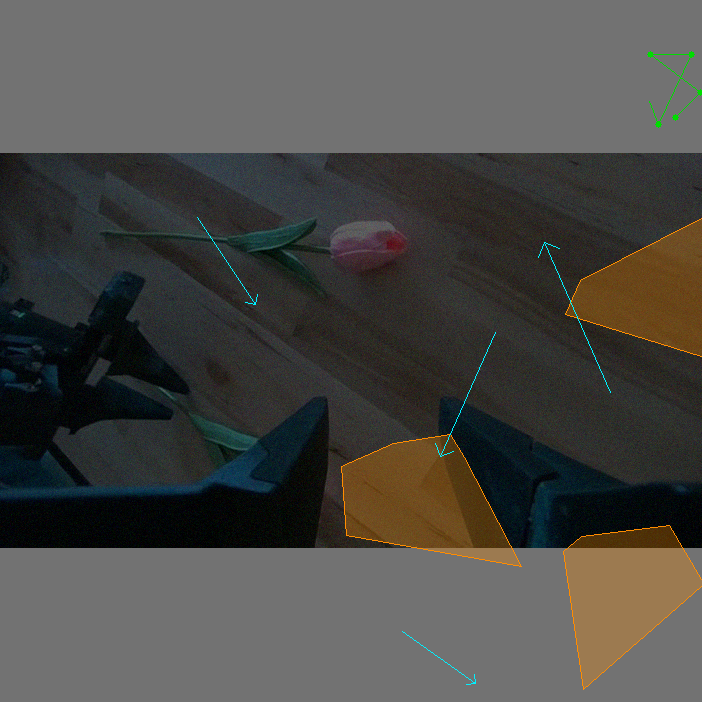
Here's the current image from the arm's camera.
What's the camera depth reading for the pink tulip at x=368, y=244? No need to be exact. About 22 centimetres
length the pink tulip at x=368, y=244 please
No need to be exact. About 5 centimetres
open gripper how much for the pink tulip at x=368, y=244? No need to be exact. About 3 centimetres
